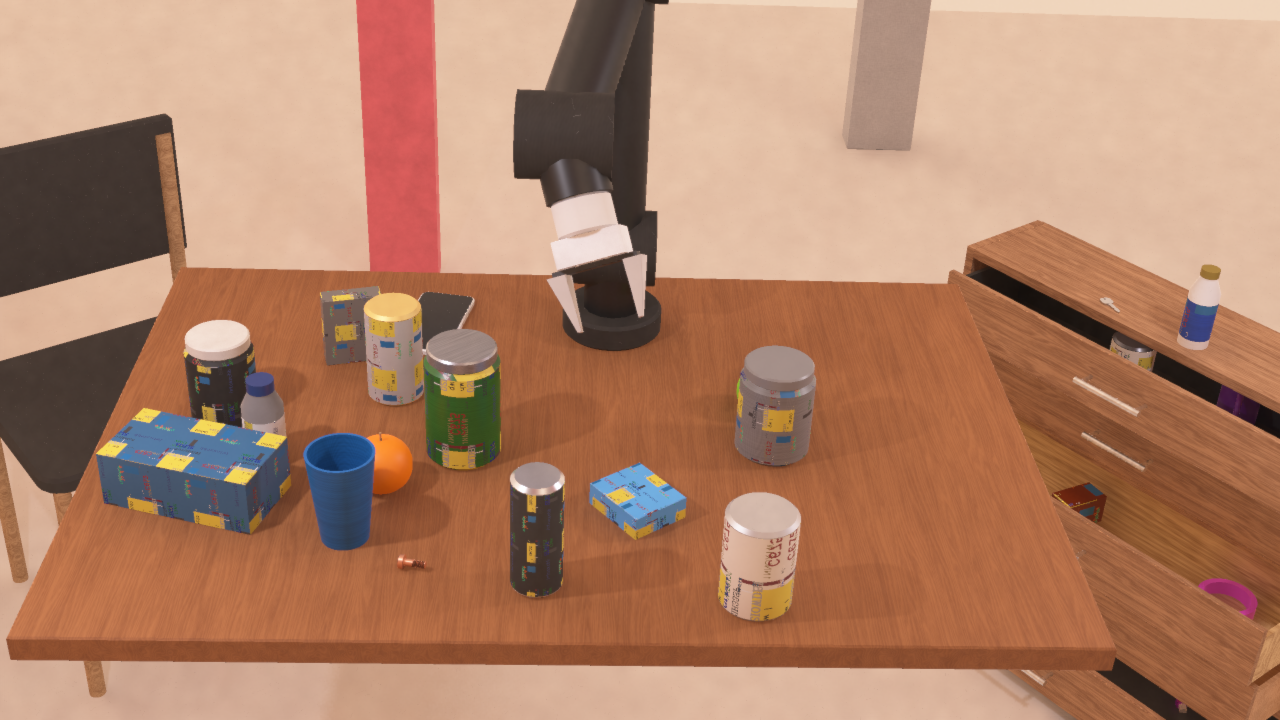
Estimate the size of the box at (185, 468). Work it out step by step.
True span ≈ 19.7 cm
Edges: (98, 451), (287, 489)
Span in the image = √((287 − 98)² + (489 − 451)²) = 193 px
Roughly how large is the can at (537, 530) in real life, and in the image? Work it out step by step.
True span ≈ 14.0 cm
Edges: (537, 462), (537, 597)
Span in the image = 597 − 462 = 135 px
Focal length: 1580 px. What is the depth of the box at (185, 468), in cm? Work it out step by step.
Distance from the camera = focal length × true span / span in the image = 1580 × 19.7 / 193 = 161.3 cm
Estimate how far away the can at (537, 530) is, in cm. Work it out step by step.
Distance from the camera = focal length × true span / span in the image = 1580 × 14.0 / 135 = 163.9 cm
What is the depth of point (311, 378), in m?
1.915
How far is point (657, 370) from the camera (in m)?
1.965
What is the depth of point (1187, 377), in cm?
271.2
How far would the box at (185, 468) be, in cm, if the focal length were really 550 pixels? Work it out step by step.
Distance from the camera = focal length × true span / span in the image = 550 × 19.7 / 193 = 56.1 cm
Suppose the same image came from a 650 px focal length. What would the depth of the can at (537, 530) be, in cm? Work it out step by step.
Distance from the camera = focal length × true span / span in the image = 650 × 14.0 / 135 = 67.4 cm
